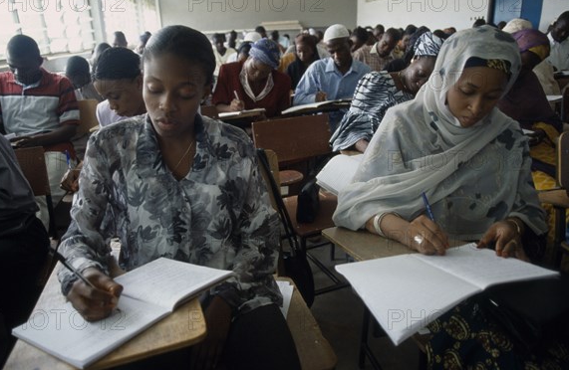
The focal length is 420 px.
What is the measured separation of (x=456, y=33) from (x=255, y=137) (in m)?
1.41

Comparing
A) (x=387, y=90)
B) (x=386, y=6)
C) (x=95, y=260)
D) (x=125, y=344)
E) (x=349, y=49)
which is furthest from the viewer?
(x=386, y=6)

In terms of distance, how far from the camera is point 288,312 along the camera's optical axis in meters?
1.27

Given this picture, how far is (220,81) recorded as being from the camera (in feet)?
12.4

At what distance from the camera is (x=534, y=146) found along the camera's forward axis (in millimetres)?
2661

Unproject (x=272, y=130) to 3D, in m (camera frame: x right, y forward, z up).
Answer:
(-0.08, 2.68, 0.35)

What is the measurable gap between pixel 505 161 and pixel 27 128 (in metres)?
3.11

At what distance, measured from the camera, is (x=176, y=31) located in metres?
1.11

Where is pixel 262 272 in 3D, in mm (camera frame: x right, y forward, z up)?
(-62, 1188, -247)

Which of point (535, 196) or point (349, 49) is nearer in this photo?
point (535, 196)

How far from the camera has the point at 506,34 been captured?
144cm

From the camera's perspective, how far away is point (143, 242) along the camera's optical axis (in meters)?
1.14

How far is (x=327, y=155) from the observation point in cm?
307

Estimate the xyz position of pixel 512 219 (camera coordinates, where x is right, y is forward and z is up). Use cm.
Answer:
(76, 138, -11)

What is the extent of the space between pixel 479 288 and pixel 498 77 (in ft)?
2.50

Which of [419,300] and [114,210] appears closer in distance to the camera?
[419,300]

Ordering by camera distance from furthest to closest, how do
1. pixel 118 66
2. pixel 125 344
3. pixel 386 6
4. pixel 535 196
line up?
pixel 386 6 > pixel 118 66 > pixel 535 196 > pixel 125 344

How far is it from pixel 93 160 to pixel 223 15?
50.1ft

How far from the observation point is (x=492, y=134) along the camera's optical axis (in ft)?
4.91

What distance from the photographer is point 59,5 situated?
19.5 feet

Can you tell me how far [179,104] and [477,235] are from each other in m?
1.10

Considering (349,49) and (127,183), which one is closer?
(127,183)

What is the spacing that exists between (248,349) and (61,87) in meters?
2.84
